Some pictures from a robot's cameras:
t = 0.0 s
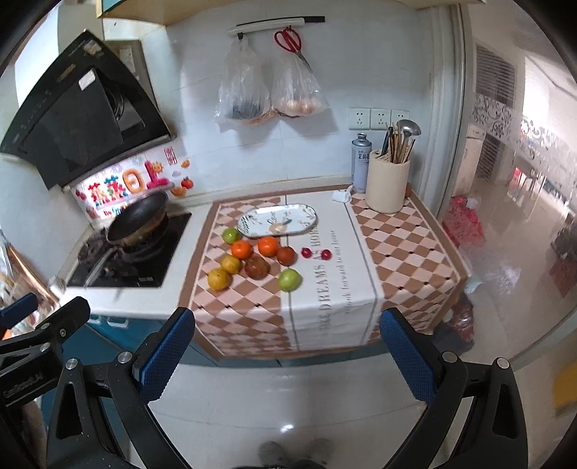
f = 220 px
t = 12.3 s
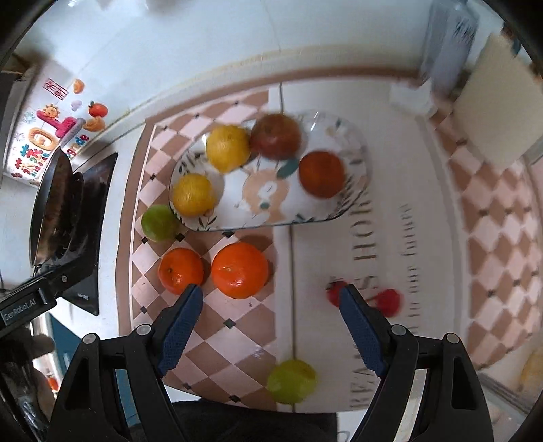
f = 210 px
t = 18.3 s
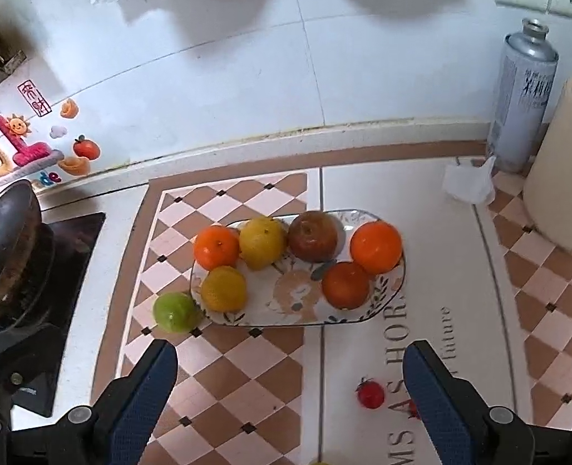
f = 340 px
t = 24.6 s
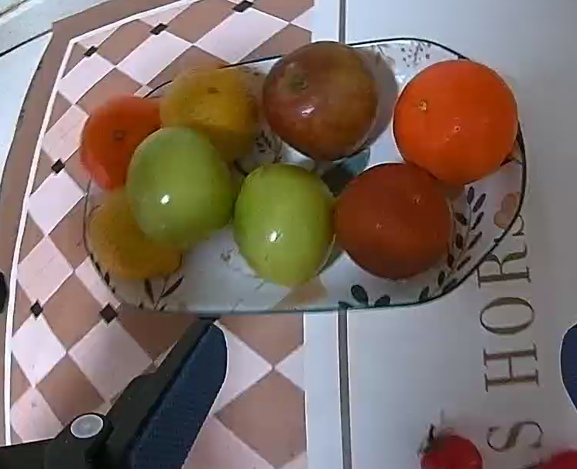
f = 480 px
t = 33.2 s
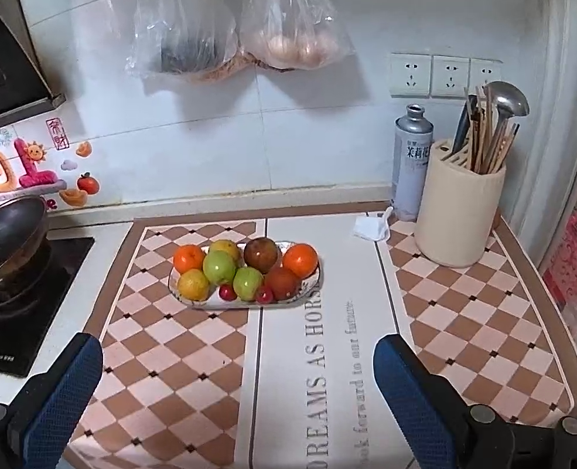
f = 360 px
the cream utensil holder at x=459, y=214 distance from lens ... 581 millimetres
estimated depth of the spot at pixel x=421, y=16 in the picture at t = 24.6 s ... 295 millimetres
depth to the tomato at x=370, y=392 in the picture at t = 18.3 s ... 321 millimetres
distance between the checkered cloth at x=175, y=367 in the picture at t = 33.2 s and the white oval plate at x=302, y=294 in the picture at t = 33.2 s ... 243 millimetres
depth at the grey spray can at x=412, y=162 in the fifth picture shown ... 681 millimetres
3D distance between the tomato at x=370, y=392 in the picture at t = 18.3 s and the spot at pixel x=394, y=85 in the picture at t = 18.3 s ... 416 millimetres
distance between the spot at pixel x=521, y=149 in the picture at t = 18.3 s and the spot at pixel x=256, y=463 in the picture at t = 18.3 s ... 558 millimetres
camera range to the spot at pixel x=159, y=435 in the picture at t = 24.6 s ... 86 millimetres
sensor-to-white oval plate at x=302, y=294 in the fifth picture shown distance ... 612 millimetres
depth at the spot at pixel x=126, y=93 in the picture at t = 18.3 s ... 477 millimetres
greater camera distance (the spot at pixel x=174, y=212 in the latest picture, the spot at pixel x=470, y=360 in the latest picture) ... the spot at pixel x=174, y=212 in the latest picture
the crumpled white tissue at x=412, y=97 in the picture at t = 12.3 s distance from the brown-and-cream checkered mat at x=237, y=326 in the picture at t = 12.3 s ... 444 millimetres
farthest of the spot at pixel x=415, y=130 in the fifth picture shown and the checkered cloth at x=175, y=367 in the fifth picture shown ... the spot at pixel x=415, y=130 in the fifth picture shown
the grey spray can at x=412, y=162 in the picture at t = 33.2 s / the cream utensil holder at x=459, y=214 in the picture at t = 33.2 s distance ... 155 millimetres
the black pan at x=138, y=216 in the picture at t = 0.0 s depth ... 813 millimetres
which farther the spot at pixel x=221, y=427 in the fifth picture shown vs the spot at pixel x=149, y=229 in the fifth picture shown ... the spot at pixel x=149, y=229 in the fifth picture shown
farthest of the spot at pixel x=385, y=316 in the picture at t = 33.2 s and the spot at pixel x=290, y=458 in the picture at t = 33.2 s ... the spot at pixel x=385, y=316 in the picture at t = 33.2 s
